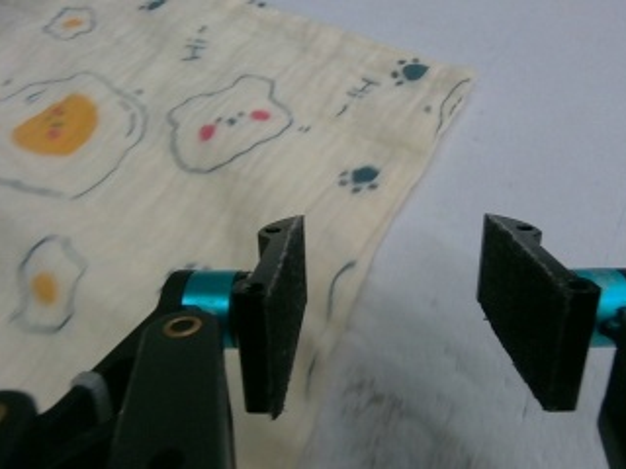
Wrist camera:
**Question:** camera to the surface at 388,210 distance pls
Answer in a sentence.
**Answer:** The distance between the lens and the surface at 388,210 is 15.0 cm.

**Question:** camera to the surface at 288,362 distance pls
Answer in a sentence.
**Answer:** The distance between the lens and the surface at 288,362 is 8.5 cm.

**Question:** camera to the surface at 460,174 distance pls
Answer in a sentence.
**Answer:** The distance between the lens and the surface at 460,174 is 15.5 cm.

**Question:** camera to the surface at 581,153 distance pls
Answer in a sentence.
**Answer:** The distance between the lens and the surface at 581,153 is 15.5 cm.

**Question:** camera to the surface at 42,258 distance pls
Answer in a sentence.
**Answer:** The distance between the lens and the surface at 42,258 is 15.6 cm.

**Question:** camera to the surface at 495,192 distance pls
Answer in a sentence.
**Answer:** The distance between the lens and the surface at 495,192 is 14.9 cm.

